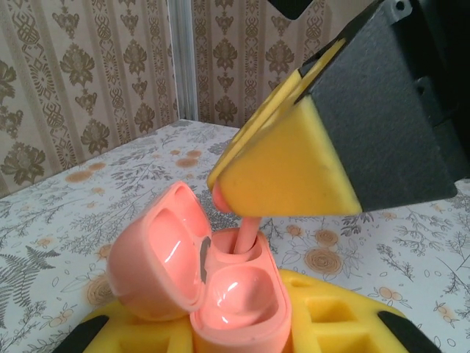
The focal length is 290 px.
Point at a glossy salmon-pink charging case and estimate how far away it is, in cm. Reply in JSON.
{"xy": [189, 281], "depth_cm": 6.7}
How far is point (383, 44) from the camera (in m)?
0.071
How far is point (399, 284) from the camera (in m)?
0.280
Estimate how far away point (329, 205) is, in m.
0.076
